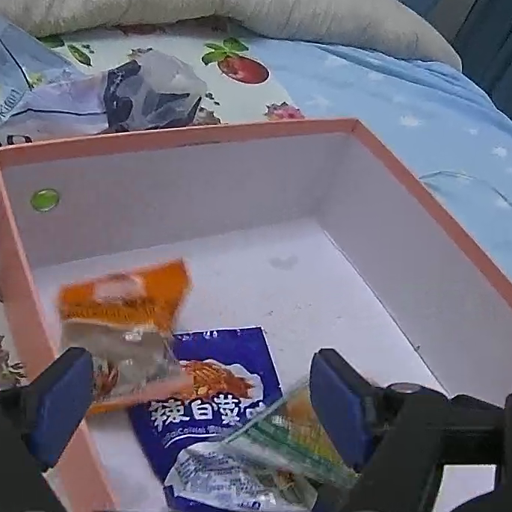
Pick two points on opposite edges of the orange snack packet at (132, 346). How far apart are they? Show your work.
Actual size ≈ 8.4 cm
Edge pixels: (117, 273), (144, 401)
Size in the image = √((144 - 117)² + (401 - 273)²) = 131 px
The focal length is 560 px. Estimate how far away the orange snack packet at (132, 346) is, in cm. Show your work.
Depth = focal length · actual size / size in the image = 560 · 8.4 / 131 = 35.9 cm
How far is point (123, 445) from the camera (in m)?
0.334
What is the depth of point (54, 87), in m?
0.448
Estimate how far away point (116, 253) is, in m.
0.444
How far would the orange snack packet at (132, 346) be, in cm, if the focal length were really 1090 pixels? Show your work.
Depth = focal length · actual size / size in the image = 1090 · 8.4 / 131 = 69.9 cm
